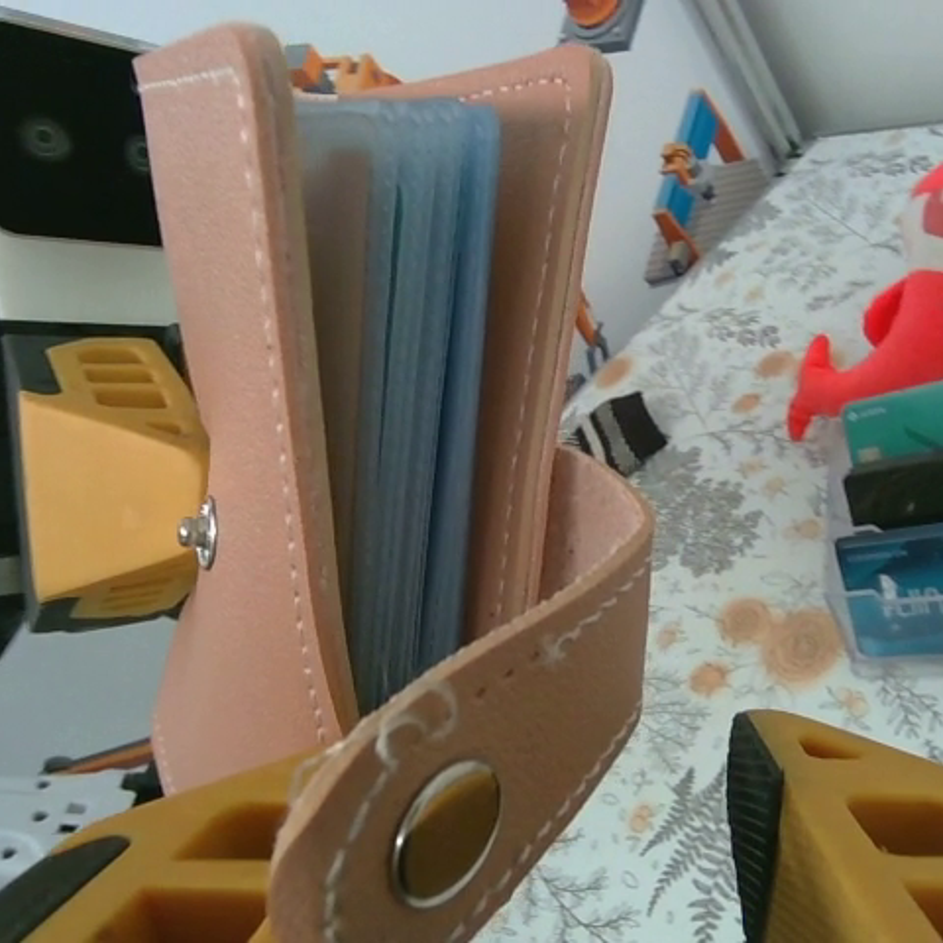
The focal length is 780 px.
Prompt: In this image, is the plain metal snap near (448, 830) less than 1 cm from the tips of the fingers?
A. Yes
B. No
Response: B.

